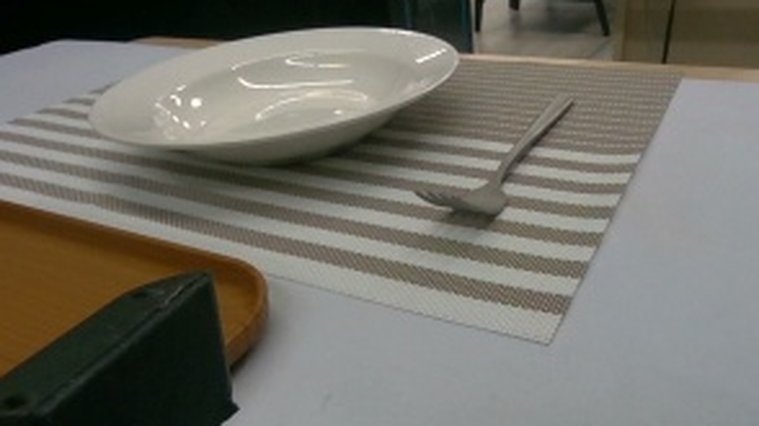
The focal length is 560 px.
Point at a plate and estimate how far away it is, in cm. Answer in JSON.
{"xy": [277, 89], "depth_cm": 39.5}
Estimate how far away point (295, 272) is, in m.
0.233
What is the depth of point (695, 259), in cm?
22.0
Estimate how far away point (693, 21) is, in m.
1.310
